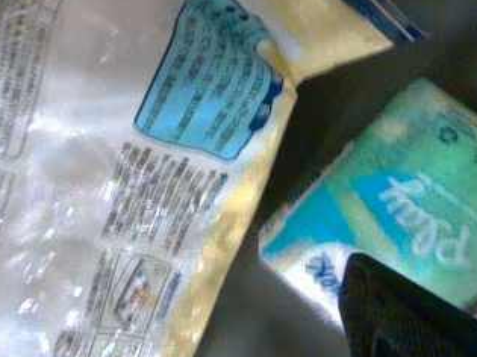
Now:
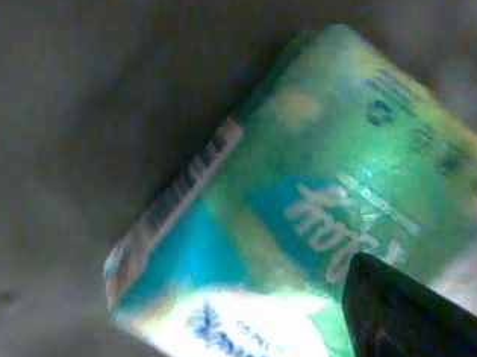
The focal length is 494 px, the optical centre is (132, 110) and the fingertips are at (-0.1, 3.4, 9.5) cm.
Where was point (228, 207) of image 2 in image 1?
[340, 189]
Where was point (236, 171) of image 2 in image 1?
[348, 166]
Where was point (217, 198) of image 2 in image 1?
[333, 183]
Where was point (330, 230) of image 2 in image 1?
[413, 213]
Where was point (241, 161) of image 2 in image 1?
[351, 159]
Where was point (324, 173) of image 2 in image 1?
[408, 172]
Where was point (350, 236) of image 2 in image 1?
[429, 219]
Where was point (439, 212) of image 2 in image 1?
out of view
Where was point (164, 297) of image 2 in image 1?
[293, 248]
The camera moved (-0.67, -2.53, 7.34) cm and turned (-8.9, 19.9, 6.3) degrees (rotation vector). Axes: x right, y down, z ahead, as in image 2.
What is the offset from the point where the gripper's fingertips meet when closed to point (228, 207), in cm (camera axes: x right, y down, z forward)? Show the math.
Same point in image 1: (340, 189)
Lens distortion: small
Without the rotation = (340, 189) rotated by (8.9, -19.9, -6.3) degrees = (159, 96)
Parallax in y = 96 - 207 = -111 px
Pixels from centre = 96 - 110 = -14 px
Depth = (focal length * move down - pixels from centre * move ahead) / parallax = (494 * (-2.53) - (-14) * 7.34) / (-111) = (-1249.82 - (-102.76)) / (-111) = -1147.06 / (-111) = 10.3 cm
Right of the camera = (x - centre x) * depth / focal length = (228 - 132) * 10.3 / 494 = 2.0 cm
Down from the camera = (y - centre y) * depth / focal length = (207 - 110) * 10.3 / 494 = 2.0 cm
From the fingertips = (right, down, depth) - fingertips = (2.0, 2.0, 10.3) - (-0.1, 3.4, 9.5) = (2.1, -1.4, 0.8) cm
Would the fingertips close on that exact spot? maybe
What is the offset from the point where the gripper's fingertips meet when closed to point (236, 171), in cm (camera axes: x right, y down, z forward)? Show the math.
Same point in image 1: (348, 166)
Lens distortion: small
Without the rotation = (348, 166) rotated by (8.9, -19.9, -6.3) degrees = (164, 74)
Parallax in y = 74 - 171 = -97 px
Pixels from centre = 74 - 110 = -36 px
Depth = (focal length * move down - pixels from centre * move ahead) / parallax = (494 * (-2.53) - (-36) * 7.34) / (-97) = (-1249.82 - (-264.24)) / (-97) = -985.58 / (-97) = 10.2 cm
Right of the camera = (x - centre x) * depth / focal length = (236 - 132) * 10.2 / 494 = 2.1 cm
Down from the camera = (y - centre y) * depth / focal length = (171 - 110) * 10.2 / 494 = 1.3 cm
From the fingertips = (right, down, depth) - fingertips = (2.1, 1.3, 10.2) - (-0.1, 3.4, 9.5) = (2.2, -2.1, 0.7) cm
Would the fingertips close on that exact spot? no
